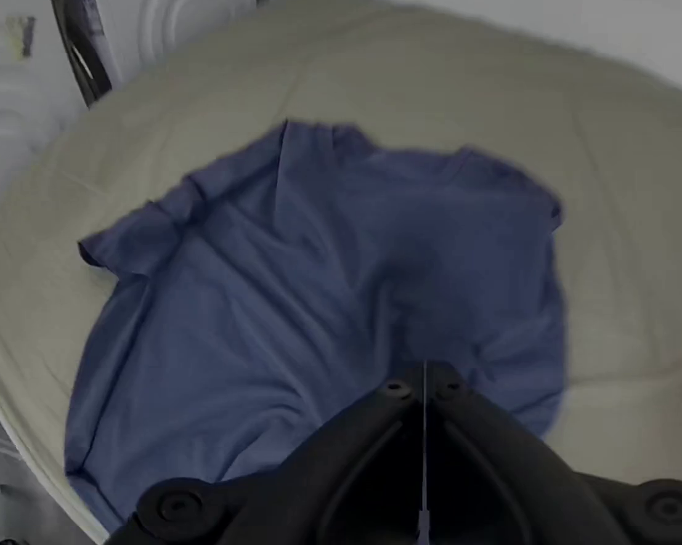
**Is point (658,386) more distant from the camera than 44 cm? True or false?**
false

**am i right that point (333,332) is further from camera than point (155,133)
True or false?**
false

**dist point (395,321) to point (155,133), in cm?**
Approximately 41.8 cm.

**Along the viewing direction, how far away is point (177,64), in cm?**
55.1 cm or so.

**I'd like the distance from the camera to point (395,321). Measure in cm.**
The camera is 28.4 cm from point (395,321).

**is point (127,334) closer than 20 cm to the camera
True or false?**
false

